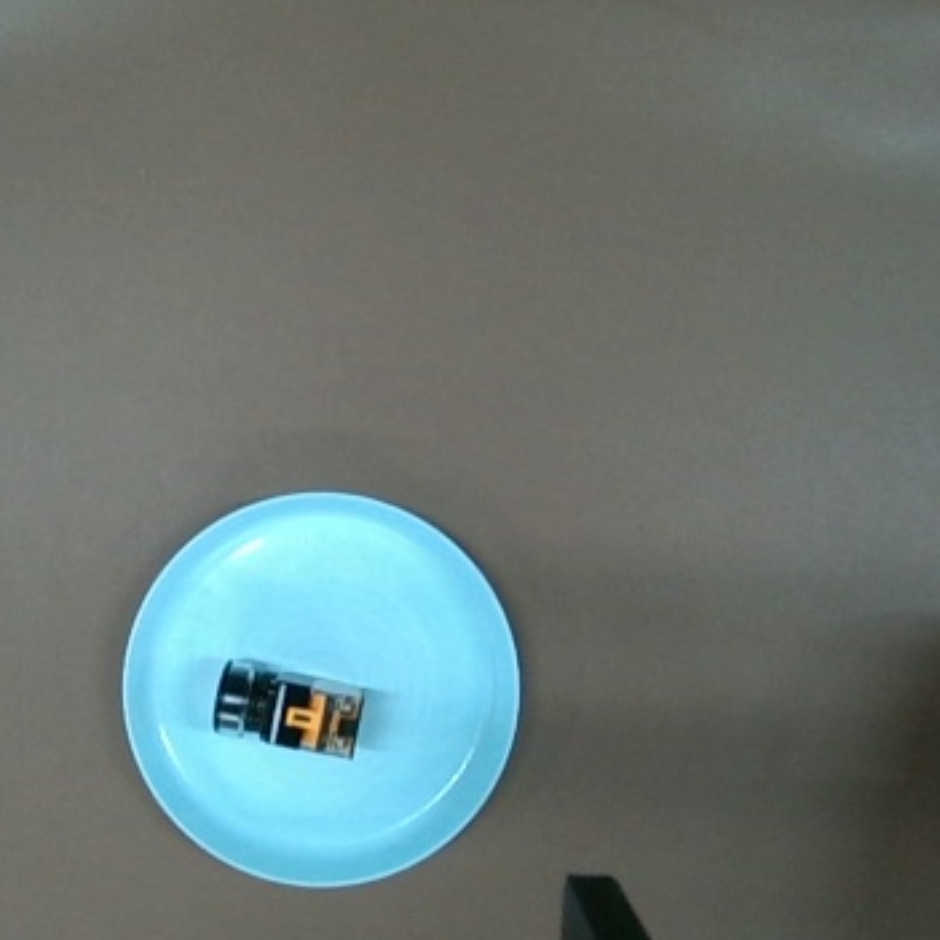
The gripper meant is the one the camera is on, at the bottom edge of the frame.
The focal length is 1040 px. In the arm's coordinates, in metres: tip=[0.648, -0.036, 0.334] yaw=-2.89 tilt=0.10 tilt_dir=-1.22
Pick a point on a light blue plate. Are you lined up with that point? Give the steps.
Light blue plate: at (317, 582)
Where the gripper would land: (309, 687)
Gap right in the image ≈ 0.004 m
Gap up in the image ≈ 0.047 m
Image right, in the arm's axes = (cos(yaw), sin(yaw)) = (cos(-2.89), sin(-2.89)) = (-0.969, -0.249)
Image up, in the arm's axes = (-sin(yaw), cos(yaw)) = (0.249, -0.969)
Move = gap right · image right + gap up · image up = 0.004 · (-0.969, -0.249) + 0.047 · (0.249, -0.969) = (0.008, -0.047) m
Target = tip + move = (0.648, -0.036) + (0.008, -0.047) = (0.656, -0.083) m
Length of the move = √(0.008² + (-0.047)²) = 0.048 m
Lined up (within 0.02 m)? 0.048 ≥ 0.02, so no
